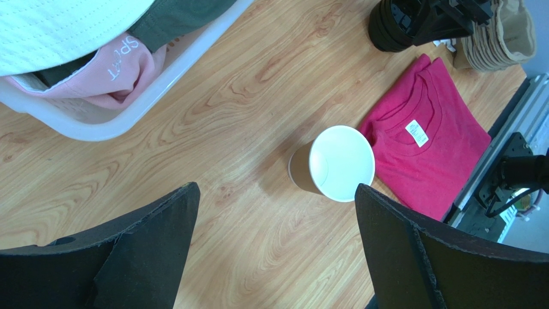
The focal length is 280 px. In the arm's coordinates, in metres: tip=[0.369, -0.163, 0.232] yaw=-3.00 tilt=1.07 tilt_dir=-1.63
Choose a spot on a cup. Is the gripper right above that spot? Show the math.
Cup: at (338, 164)
Going straight down, the gripper lands at: (218, 197)
Gap right in the image ≈ 0.151 m
Gap up in the image ≈ 0.046 m
Image right, in the arm's axes = (cos(yaw), sin(yaw)) = (cos(-3.00), sin(-3.00)) = (-0.990, -0.141)
Image up, in the arm's axes = (-sin(yaw), cos(yaw)) = (0.141, -0.990)
Move = gap right × image right + gap up × image up = 0.151 × (-0.990, -0.141) + 0.046 × (0.141, -0.990) = (-0.143, -0.067) m
Goal = tip + move = (0.369, -0.163) + (-0.143, -0.067) = (0.226, -0.230) m
Length of the move = √((-0.143)² + (-0.067)²) = 0.158 m
Lined up (within 0.02 m)? 0.158 ≥ 0.02, so no
